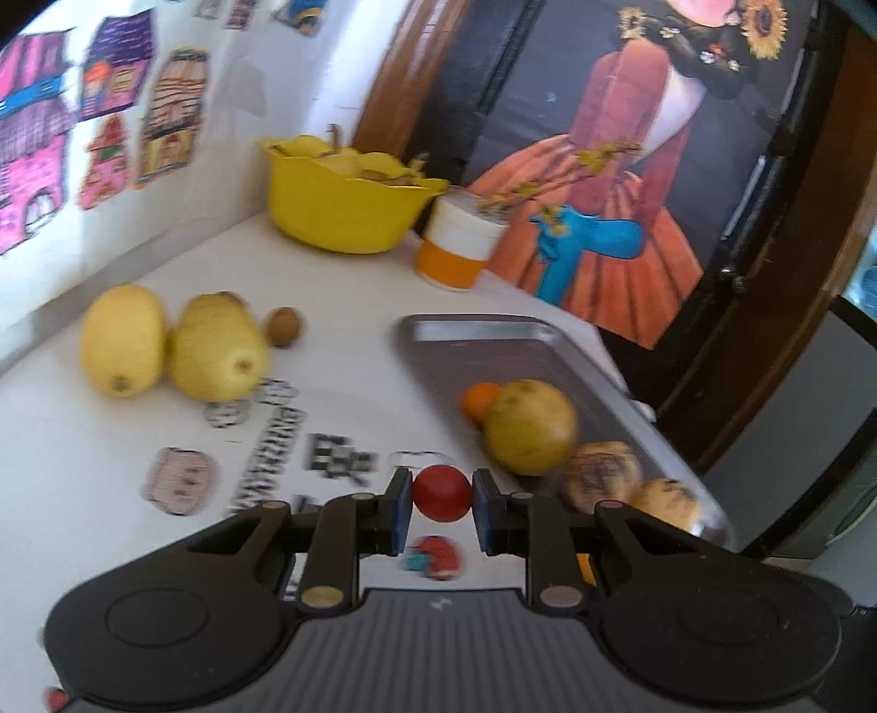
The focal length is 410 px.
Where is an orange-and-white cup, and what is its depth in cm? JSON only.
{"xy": [461, 244], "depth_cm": 41.4}
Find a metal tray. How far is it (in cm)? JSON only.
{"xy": [510, 343], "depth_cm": 38.5}
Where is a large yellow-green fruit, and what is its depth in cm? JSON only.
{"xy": [530, 426], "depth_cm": 21.5}
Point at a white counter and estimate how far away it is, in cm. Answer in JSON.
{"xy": [340, 307], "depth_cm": 32.8}
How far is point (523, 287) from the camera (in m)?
0.82
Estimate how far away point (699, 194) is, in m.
0.68
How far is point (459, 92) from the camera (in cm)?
59.9
